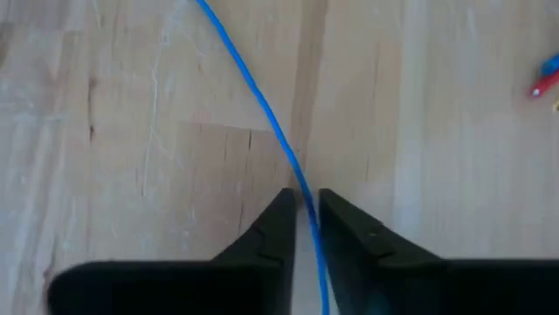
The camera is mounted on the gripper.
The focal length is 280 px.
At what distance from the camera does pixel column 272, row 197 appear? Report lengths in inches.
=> 4.2
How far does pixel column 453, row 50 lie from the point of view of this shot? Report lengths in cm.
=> 11.7
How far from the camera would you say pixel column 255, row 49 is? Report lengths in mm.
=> 112
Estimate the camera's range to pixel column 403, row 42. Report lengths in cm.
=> 11.6
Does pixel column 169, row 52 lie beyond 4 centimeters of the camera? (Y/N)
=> Y.
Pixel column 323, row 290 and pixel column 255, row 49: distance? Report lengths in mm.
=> 95
